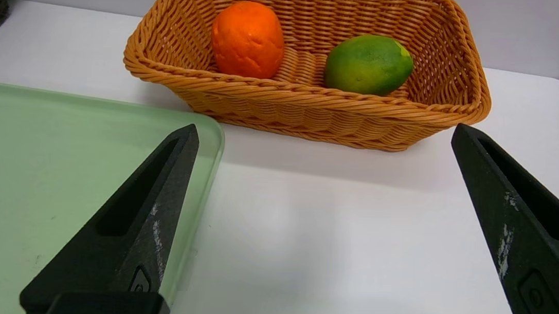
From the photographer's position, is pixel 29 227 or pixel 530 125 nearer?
pixel 29 227

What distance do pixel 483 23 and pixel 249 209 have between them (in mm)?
355

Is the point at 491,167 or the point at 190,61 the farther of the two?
the point at 190,61

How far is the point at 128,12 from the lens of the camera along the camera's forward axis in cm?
45.9

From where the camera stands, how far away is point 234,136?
0.345m

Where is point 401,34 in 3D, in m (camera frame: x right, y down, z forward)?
(0.141, -0.141, 0.377)

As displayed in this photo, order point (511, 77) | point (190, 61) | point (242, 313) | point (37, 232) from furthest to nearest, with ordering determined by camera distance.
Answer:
point (511, 77) > point (190, 61) > point (37, 232) > point (242, 313)

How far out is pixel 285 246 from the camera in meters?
0.272

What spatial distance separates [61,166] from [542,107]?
531mm

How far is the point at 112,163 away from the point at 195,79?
122 millimetres

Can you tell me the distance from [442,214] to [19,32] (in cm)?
53.3

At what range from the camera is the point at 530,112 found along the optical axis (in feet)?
1.282

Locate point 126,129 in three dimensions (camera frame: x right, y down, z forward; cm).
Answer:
(-15.0, -2.7, 33.7)

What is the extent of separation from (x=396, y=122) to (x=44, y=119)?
0.336 metres

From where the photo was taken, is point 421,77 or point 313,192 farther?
point 421,77

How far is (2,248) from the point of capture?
25.8 centimetres

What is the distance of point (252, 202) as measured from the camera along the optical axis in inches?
11.68

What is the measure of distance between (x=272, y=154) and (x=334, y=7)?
18.5cm

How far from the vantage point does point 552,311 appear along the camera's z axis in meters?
0.070

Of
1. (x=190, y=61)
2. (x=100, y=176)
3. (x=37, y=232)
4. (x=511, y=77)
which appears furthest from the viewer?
(x=511, y=77)

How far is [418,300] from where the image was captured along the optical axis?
250mm

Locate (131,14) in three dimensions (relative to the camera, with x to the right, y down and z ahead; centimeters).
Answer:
(-20.2, -19.5, 46.1)

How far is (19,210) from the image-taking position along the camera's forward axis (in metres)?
0.278
